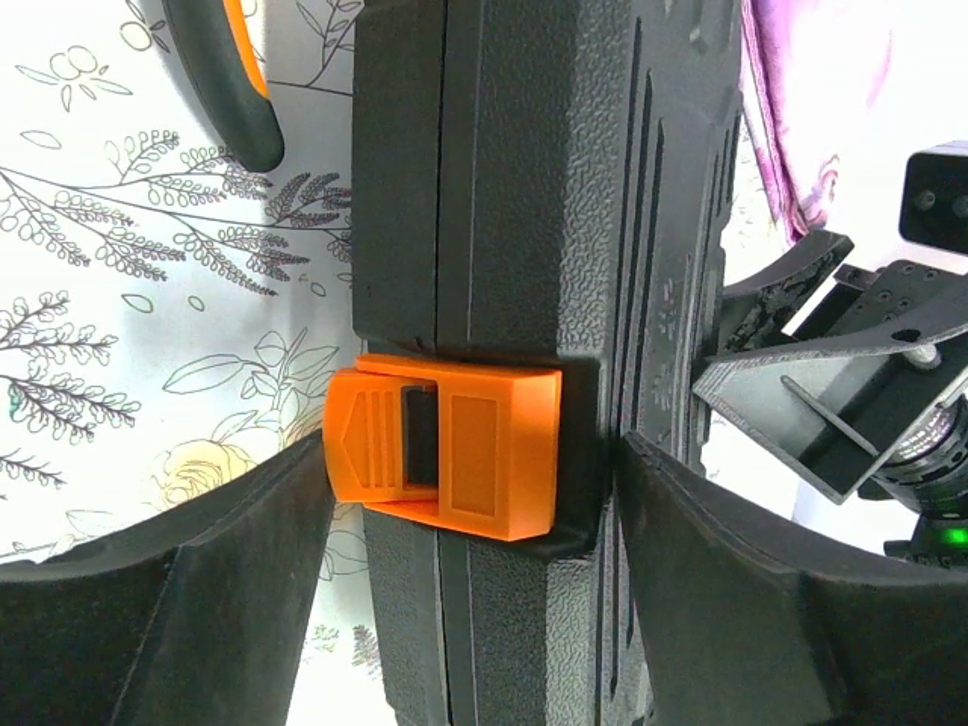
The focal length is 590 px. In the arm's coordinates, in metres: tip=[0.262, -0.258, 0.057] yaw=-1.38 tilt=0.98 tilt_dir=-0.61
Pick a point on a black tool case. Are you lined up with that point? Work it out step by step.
Black tool case: at (546, 144)
Spot straight below the gripper: (472, 444)
Error right in the picture ≈ -0.003 m
Error up in the picture ≈ 0.070 m
Picture right, in the arm's axes = (cos(yaw), sin(yaw)) = (cos(-1.38), sin(-1.38)) = (0.190, -0.982)
Picture up, in the arm's axes = (-sin(yaw), cos(yaw)) = (0.982, 0.190)
Move = error right × picture right + error up × picture up = -0.003 × (0.190, -0.982) + 0.070 × (0.982, 0.190) = (0.068, 0.016) m
Goal = tip + move = (0.262, -0.258) + (0.068, 0.016) = (0.330, -0.242) m
Distance to move = √(0.068² + 0.016²) = 0.070 m
Lined up (within 0.02 m)? 0.070 ≥ 0.02, so no
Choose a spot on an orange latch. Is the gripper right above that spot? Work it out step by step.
Orange latch: at (499, 415)
Spot straight below the gripper: (472, 444)
Error right in the picture ≈ -0.013 m (measured parallel to the ground, though from here the point appears right of the landing spot)
Error up in the picture ≈ 0.016 m
Picture right, in the arm's axes = (cos(yaw), sin(yaw)) = (cos(-1.38), sin(-1.38)) = (0.190, -0.982)
Picture up, in the arm's axes = (-sin(yaw), cos(yaw)) = (0.982, 0.190)
Move = error right × picture right + error up × picture up = -0.013 × (0.190, -0.982) + 0.016 × (0.982, 0.190) = (0.013, 0.016) m
Goal = tip + move = (0.262, -0.258) + (0.013, 0.016) = (0.275, -0.242) m
Distance to move = √(0.013² + 0.016²) = 0.021 m
Lined up (within 0.02 m)? 0.021 ≥ 0.02, so no
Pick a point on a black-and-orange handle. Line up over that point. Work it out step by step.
Black-and-orange handle: at (209, 34)
Spot straight below the gripper: (472, 444)
Error right in the picture ≈ -0.039 m
Error up in the picture ≈ 0.094 m
Picture right, in the arm's axes = (cos(yaw), sin(yaw)) = (cos(-1.38), sin(-1.38)) = (0.190, -0.982)
Picture up, in the arm's axes = (-sin(yaw), cos(yaw)) = (0.982, 0.190)
Move = error right × picture right + error up × picture up = -0.039 × (0.190, -0.982) + 0.094 × (0.982, 0.190) = (0.085, 0.056) m
Goal = tip + move = (0.262, -0.258) + (0.085, 0.056) = (0.347, -0.202) m
Distance to move = √(0.085² + 0.056²) = 0.102 m
Lined up to begin with (within 0.02 m)? 0.102 ≥ 0.02, so no
